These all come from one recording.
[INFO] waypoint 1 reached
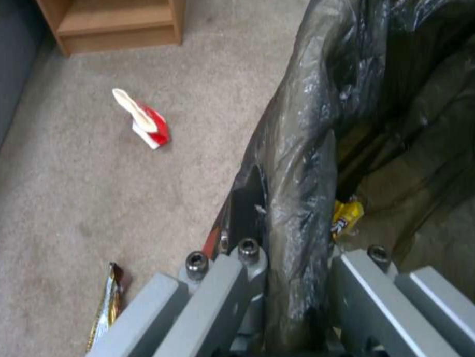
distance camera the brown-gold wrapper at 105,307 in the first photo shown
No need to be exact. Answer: 461 millimeters.
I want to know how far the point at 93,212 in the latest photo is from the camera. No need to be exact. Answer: 573 millimeters.
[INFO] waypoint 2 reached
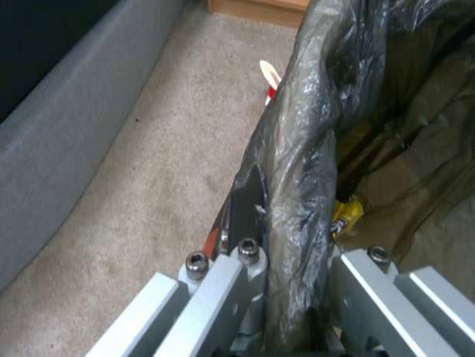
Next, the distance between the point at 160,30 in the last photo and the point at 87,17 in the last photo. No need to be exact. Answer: 303 millimeters.
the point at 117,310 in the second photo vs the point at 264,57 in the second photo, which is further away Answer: The point at 264,57 in the second photo.
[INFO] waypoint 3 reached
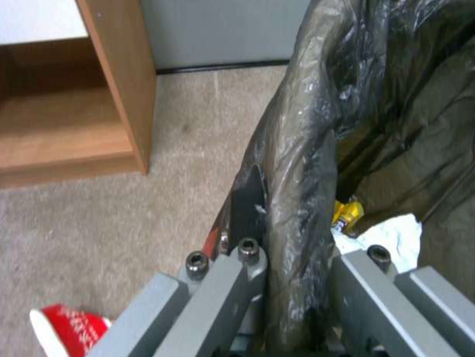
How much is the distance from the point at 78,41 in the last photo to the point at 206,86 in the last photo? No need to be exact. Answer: 375 millimeters.
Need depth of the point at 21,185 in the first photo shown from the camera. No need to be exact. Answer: 615 millimeters.
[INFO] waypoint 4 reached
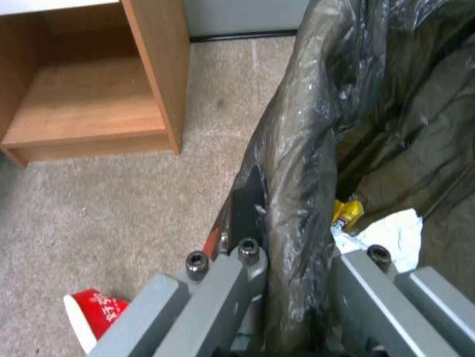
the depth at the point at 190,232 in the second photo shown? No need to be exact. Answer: 534 millimeters.
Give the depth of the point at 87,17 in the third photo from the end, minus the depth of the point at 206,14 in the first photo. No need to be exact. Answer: -457 millimeters.
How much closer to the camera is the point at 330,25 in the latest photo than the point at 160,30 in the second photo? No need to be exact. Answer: 632 millimeters.
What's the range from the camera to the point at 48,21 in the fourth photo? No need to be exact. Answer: 696 millimeters.
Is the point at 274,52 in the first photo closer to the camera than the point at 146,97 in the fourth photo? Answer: No.
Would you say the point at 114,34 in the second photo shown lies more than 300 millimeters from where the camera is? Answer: Yes.
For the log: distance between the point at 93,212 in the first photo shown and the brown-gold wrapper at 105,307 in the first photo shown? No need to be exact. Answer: 185 millimeters.
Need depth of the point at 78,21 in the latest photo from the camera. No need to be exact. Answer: 703 millimeters.
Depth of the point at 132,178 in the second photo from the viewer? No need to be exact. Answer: 598 millimeters.
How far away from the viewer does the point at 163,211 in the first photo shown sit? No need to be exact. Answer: 569 millimeters.
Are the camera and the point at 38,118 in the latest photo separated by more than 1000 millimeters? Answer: No.
